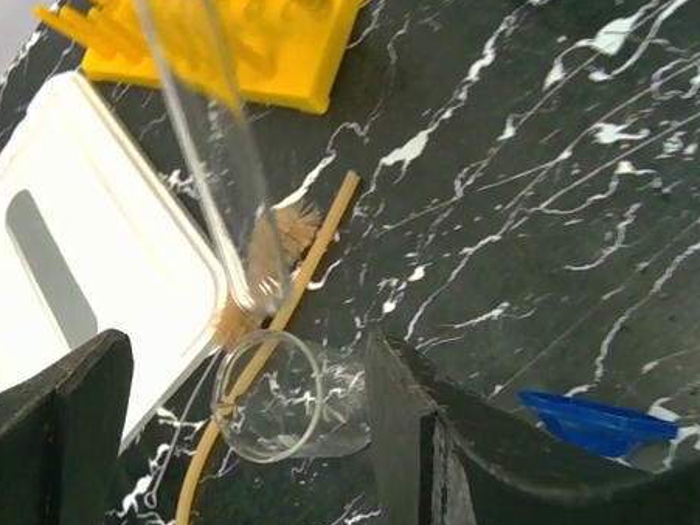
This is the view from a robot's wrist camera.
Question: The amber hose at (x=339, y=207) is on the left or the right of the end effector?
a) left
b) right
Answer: b

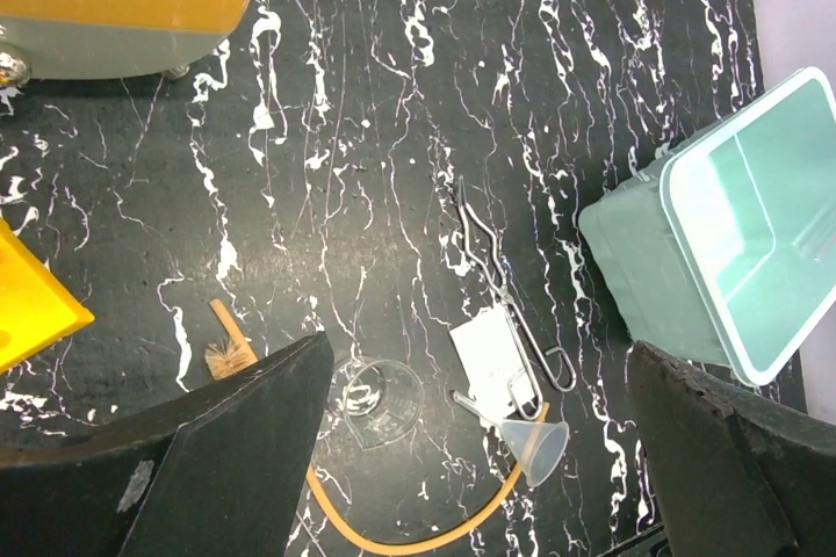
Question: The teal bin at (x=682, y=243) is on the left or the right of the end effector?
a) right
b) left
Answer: a

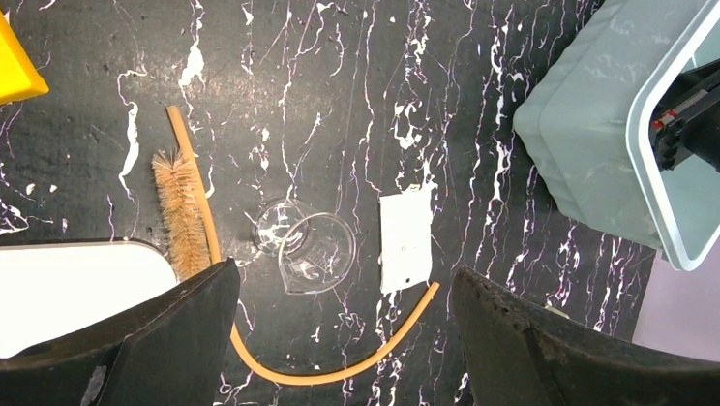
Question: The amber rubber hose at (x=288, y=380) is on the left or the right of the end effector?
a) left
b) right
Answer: a

